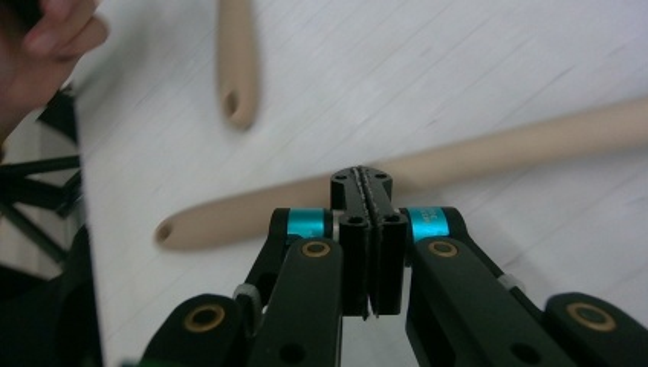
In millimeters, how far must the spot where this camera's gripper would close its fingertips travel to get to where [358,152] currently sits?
37

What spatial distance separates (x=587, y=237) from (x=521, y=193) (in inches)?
0.84

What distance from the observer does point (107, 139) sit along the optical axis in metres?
0.25

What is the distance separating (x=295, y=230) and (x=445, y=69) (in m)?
0.10

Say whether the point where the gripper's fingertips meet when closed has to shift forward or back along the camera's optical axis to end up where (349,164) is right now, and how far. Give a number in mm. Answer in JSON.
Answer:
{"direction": "forward", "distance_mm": 31}

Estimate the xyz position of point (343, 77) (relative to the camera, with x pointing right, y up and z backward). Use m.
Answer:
(0.009, 0.051, -0.161)

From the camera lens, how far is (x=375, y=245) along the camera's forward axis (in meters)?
0.07

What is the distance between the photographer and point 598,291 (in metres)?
0.09

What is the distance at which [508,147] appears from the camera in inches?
4.32

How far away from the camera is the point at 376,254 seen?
7.3 centimetres

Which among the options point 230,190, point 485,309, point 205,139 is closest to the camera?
point 485,309

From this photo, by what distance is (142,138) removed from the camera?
0.735ft

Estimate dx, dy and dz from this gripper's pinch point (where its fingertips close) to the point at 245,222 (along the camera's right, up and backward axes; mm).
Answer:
(-43, -11, -32)

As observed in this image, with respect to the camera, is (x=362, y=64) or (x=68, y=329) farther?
(x=68, y=329)

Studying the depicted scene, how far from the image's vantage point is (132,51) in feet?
0.91

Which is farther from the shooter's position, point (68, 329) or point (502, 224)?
point (68, 329)

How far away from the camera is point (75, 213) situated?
145.9 cm

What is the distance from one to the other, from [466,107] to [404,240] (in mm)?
79

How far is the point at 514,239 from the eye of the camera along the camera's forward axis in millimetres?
106

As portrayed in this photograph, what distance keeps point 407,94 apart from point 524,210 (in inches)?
2.57

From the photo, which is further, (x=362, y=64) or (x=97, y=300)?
(x=97, y=300)

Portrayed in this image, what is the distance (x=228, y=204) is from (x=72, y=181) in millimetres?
1681

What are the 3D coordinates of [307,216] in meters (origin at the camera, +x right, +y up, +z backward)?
(-0.004, -0.008, -0.081)

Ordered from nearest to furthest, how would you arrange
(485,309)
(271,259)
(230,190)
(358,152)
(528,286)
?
(485,309), (271,259), (528,286), (358,152), (230,190)

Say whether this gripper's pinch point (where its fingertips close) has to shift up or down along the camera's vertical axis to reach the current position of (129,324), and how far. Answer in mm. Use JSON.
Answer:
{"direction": "down", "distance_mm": 67}

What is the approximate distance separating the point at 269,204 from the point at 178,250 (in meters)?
0.07

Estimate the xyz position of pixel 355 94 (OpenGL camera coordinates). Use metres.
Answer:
(0.015, 0.041, -0.154)
